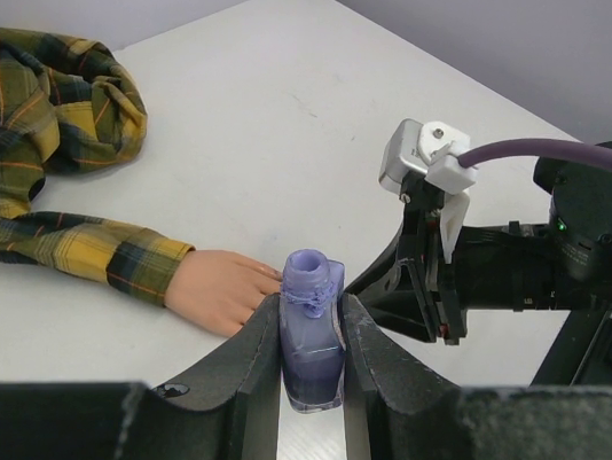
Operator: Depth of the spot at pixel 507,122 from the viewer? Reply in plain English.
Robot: About 696 mm.
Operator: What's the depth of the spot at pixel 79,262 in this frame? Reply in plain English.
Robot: About 406 mm.
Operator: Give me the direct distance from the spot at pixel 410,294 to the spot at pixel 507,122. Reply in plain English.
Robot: Looks like 503 mm.
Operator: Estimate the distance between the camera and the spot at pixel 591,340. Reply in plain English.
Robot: 475 mm from the camera.
